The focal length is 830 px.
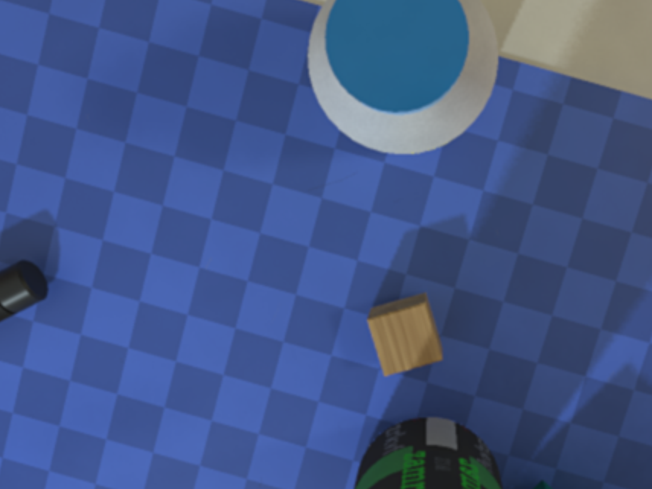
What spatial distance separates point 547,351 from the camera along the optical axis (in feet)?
0.961

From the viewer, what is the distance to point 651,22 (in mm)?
277

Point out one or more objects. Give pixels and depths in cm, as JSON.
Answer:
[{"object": "block", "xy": [404, 334], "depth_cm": 27.8}, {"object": "bottle", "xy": [402, 57], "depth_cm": 17.1}]

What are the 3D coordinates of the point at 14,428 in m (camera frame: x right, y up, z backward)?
(-0.116, -0.069, -0.322)

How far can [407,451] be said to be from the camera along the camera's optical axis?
0.870ft

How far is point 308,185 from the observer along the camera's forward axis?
11.70 inches

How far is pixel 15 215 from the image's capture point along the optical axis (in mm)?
312

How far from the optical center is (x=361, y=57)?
0.566 feet

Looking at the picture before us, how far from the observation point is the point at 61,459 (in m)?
0.321

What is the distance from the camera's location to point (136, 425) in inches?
12.43
